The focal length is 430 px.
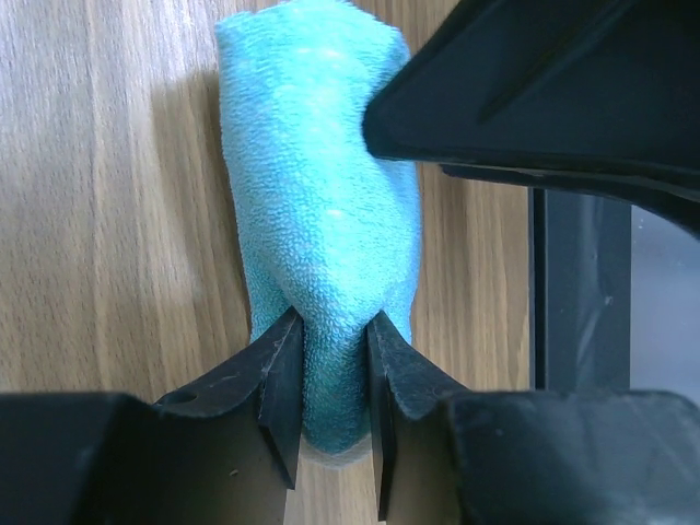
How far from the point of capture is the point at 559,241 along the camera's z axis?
286 mm

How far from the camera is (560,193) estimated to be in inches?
11.18

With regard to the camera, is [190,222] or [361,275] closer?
[361,275]

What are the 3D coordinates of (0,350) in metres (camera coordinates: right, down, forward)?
(-0.095, 0.022, 0.115)

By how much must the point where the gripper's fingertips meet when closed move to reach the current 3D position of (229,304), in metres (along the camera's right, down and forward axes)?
(-0.038, -0.003, 0.003)

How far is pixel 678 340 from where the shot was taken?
0.427 m

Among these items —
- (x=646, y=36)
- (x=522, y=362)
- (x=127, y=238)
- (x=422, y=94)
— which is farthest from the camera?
(x=522, y=362)

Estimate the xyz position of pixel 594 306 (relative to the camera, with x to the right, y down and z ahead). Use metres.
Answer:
(0.180, 0.028, 0.316)

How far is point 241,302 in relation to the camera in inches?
6.10

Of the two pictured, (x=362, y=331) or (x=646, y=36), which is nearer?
(x=646, y=36)

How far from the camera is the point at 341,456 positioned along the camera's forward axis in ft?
0.431

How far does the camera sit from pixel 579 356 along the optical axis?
0.307 m

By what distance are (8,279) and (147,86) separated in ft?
0.226

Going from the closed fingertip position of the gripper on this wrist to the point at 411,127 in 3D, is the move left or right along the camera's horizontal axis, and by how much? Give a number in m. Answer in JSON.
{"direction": "right", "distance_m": 0.021}

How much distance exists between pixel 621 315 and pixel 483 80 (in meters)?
0.320

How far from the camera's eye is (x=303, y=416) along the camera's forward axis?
0.128m

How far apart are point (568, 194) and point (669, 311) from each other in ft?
0.721

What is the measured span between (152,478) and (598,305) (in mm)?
345

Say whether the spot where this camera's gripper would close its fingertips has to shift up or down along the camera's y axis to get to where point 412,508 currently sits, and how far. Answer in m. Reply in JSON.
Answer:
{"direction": "down", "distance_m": 0.017}

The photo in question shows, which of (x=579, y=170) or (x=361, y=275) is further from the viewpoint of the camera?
(x=361, y=275)

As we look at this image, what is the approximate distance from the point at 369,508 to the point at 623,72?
0.193 metres

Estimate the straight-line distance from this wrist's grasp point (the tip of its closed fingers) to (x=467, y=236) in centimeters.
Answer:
11.0

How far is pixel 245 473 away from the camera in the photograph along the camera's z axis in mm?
66

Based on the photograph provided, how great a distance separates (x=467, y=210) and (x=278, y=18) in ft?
0.492

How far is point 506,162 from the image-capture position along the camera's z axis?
0.322 feet

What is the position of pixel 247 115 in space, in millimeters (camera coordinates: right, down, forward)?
(-28, -40, 112)

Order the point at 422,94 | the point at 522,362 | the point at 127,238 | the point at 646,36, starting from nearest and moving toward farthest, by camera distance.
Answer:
the point at 646,36 < the point at 422,94 < the point at 127,238 < the point at 522,362
